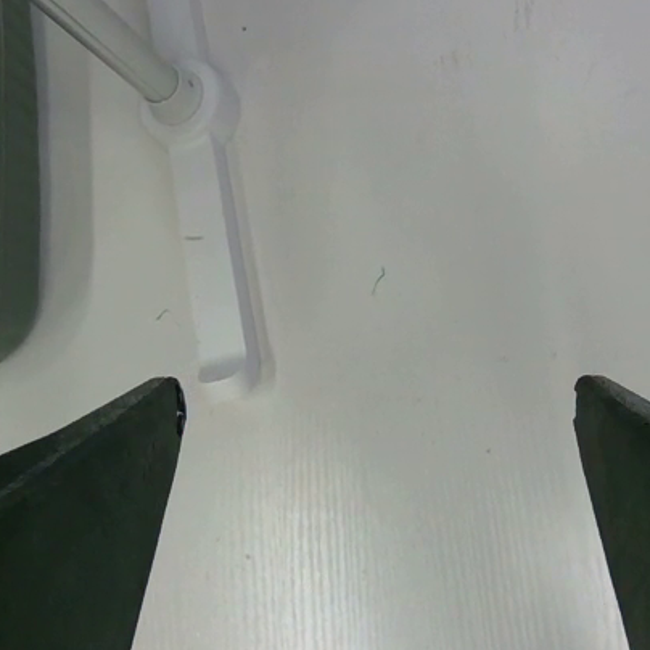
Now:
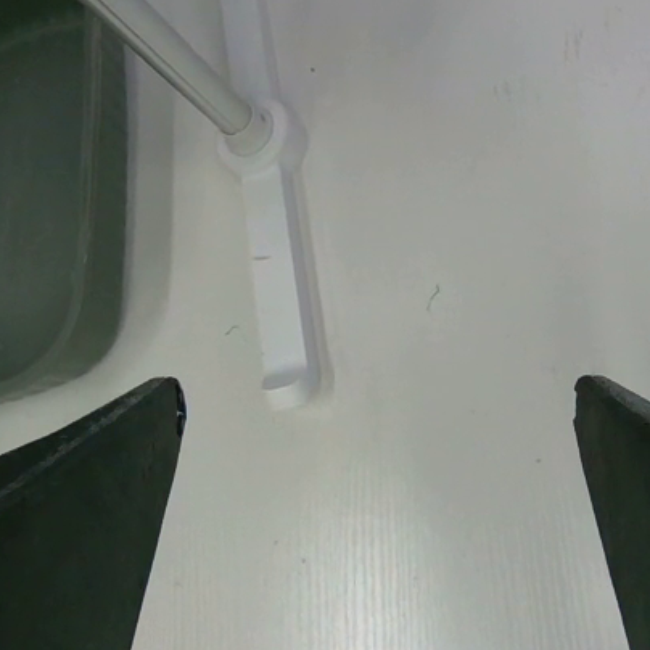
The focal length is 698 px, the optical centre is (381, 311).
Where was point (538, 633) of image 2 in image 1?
[488, 622]
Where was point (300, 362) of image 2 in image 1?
[239, 352]
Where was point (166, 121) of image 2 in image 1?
[80, 81]
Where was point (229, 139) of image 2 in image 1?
[154, 107]
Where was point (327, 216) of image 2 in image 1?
[263, 192]
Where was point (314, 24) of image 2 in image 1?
out of view
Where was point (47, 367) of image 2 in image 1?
out of view
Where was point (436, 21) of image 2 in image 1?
out of view
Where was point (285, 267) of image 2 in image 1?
[220, 249]
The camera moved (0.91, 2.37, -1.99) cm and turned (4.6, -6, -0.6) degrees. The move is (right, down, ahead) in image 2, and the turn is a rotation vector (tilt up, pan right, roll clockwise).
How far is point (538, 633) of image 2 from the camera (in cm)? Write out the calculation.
Match in image 1: (488, 622)
Lens distortion: small
Corrected for the turn = (488, 622) rotated by (-4.6, 6, 0.6) degrees = (567, 701)
Disparity in y = 701 - 633 = 68 px
Pixels from centre = 701 - 311 = 390 px
Depth = (focal length * move down - pixels from centre * move ahead) / disparity = (698 * 2.37 - 390 * (-1.99)) / 68 = (1654.26 - (-776.1)) / 68 = 2430.36 / 68 = 35.7 cm
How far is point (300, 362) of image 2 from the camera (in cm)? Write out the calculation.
Match in image 1: (239, 352)
Lens distortion: small
Corrected for the turn = (239, 352) rotated by (-4.6, 6, 0.6) degrees = (312, 406)
Disparity in y = 406 - 362 = 44 px
Pixels from centre = 406 - 311 = 95 px
Depth = (focal length * move down - pixels from centre * move ahead) / disparity = (698 * 2.37 - 95 * (-1.99)) / 44 = (1654.26 - (-189.05)) / 44 = 1843.31 / 44 = 41.9 cm
